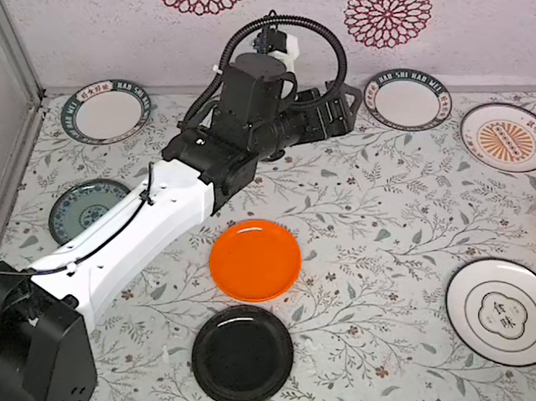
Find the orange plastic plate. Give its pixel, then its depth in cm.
(253, 260), 98.9 cm
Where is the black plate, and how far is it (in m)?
(243, 355), 0.876 m
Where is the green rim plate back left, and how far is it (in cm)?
(97, 113), 120.6 cm
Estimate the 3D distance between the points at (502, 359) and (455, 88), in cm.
58.4
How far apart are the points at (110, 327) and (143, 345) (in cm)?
6.4
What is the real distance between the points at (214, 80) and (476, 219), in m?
0.623
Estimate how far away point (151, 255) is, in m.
0.492
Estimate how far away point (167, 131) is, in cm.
118.0
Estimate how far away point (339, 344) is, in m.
0.895
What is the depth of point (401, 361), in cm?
88.3
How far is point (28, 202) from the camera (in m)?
1.067
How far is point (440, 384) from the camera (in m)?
0.861
